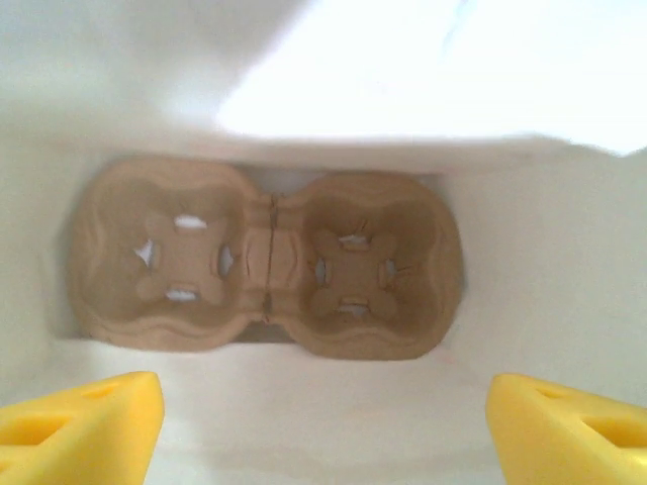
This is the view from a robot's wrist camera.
the surface at column 35, row 405 camera range ... 0.072 m
measured distance the surface at column 63, row 449 to the surface at column 570, row 442 ... 0.080 m
the surface at column 570, row 442 z distance from camera ... 0.064 m
camera depth of the surface at column 63, row 449 ... 0.060 m
distance between the surface at column 125, row 443 and the surface at column 35, row 405 ... 0.018 m
direct distance the surface at column 20, row 414–the surface at column 64, row 407 ... 0.007 m
